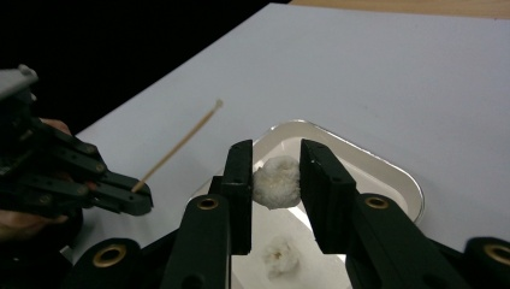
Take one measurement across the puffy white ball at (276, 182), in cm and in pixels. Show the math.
Physical size: about 1.8 cm
Edges: (275, 157), (277, 207)
Apparent size = sqrt((277 - 275)^2 + (207 - 157)^2) = 50 px
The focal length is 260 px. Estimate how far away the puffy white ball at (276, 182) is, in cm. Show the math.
Distance = focal length * physical size / apparent size = 260 * 1.8 / 50 = 9.4 cm
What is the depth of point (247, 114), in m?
0.329
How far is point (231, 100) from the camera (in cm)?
36.7
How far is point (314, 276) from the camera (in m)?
0.174
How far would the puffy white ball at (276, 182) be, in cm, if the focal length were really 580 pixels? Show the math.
Distance = focal length * physical size / apparent size = 580 * 1.8 / 50 = 20.9 cm
